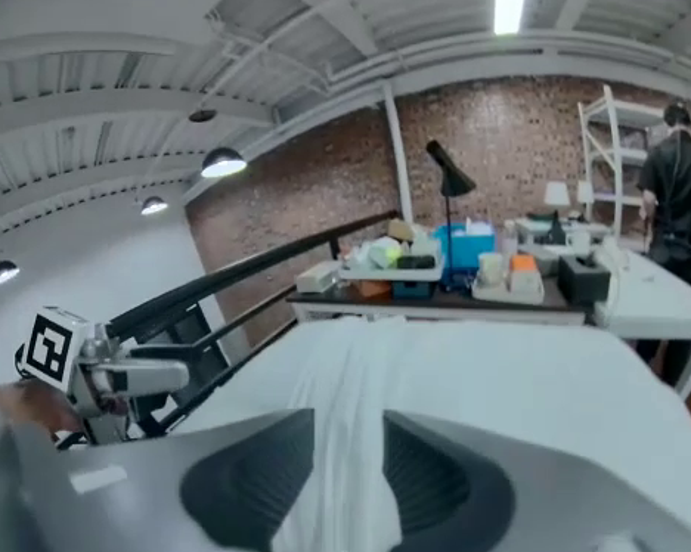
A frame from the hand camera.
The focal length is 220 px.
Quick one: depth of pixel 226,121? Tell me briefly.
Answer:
It's roughly 3.0 meters from the lens.
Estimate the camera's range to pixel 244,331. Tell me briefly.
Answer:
Maybe 5.7 meters.
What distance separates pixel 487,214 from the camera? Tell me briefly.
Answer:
It's roughly 2.3 meters from the lens.
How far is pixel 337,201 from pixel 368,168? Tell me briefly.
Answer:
roughly 0.6 meters
